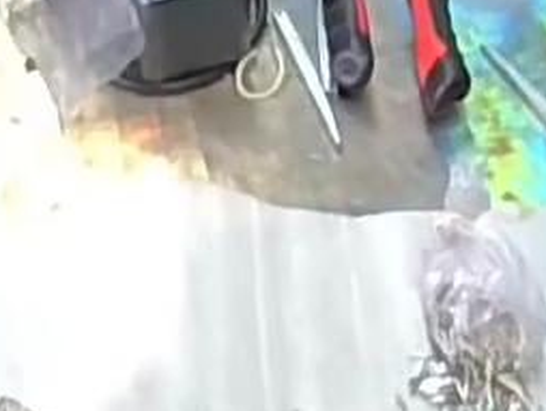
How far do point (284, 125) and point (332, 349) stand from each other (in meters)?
0.122

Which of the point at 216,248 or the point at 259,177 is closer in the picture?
the point at 216,248

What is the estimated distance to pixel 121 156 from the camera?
0.499 m

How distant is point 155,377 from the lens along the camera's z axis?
41.8 cm

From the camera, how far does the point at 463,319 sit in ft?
1.453

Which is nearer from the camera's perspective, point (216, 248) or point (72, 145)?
point (216, 248)

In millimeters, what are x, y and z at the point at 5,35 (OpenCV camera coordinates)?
(-123, -78, 550)

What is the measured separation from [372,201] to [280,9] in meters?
0.125

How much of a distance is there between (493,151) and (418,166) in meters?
0.035

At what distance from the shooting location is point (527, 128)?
540mm

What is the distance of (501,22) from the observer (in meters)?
0.591

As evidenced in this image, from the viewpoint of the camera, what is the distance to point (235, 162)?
1.680 ft

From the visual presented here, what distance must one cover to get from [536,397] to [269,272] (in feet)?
0.345

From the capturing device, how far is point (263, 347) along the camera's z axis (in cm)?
43.4

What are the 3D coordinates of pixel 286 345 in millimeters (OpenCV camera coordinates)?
(5, 51, 440)

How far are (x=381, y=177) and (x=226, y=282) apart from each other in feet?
0.346

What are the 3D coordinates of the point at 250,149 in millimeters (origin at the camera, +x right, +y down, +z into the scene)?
(-10, -24, 518)

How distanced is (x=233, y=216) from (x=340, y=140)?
80mm

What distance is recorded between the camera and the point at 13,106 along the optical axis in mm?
521

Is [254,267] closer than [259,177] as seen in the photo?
Yes

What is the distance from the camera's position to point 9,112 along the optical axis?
0.519 m
